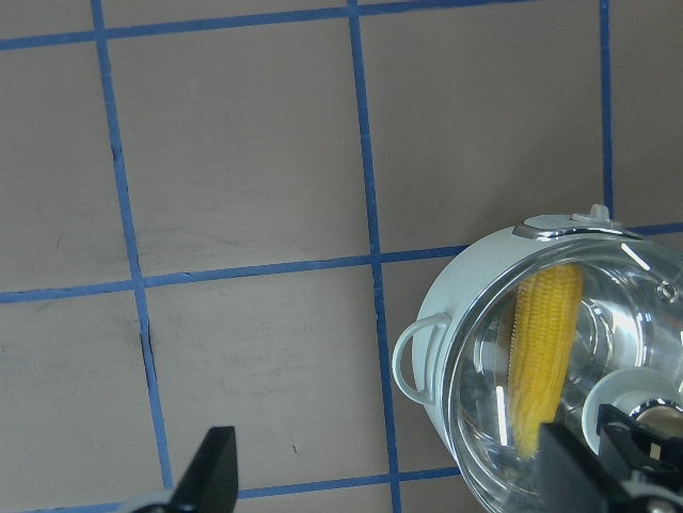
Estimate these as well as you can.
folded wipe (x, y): not in view
